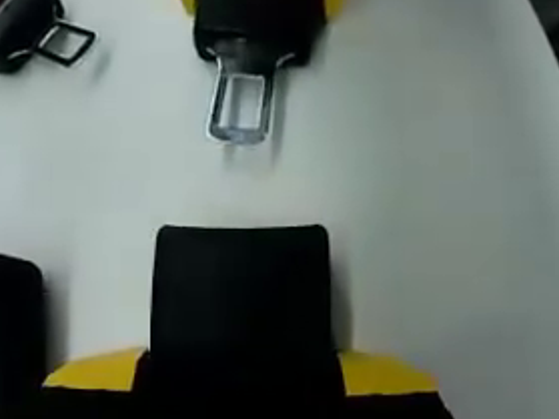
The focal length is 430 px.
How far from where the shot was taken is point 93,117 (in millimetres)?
166

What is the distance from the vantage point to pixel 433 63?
17.4cm

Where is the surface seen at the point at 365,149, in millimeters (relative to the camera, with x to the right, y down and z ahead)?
(33, -22, 160)

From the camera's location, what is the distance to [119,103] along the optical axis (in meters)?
0.168

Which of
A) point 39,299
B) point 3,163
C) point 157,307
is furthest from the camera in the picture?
point 3,163

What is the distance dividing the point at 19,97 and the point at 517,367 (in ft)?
0.800

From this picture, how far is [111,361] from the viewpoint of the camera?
0.320 ft

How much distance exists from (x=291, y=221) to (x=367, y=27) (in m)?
0.099

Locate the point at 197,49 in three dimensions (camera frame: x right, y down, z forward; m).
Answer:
(-0.034, -0.067, 0.166)

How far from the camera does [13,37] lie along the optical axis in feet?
0.530

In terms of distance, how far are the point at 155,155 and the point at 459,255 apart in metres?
0.122

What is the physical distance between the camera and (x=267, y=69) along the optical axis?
6.31 inches

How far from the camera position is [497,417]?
4.97 inches

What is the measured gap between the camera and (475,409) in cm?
12.8

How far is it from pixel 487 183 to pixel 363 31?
8.8cm

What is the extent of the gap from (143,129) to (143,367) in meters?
0.100

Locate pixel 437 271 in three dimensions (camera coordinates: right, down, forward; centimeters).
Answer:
(5.7, 2.3, 14.5)

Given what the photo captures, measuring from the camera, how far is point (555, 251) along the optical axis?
0.476ft

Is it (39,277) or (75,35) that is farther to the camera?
(75,35)

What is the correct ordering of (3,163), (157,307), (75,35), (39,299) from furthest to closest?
(75,35) > (3,163) > (39,299) > (157,307)

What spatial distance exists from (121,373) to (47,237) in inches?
3.26

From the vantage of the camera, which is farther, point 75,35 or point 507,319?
point 75,35

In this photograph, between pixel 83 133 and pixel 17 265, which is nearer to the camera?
pixel 17 265
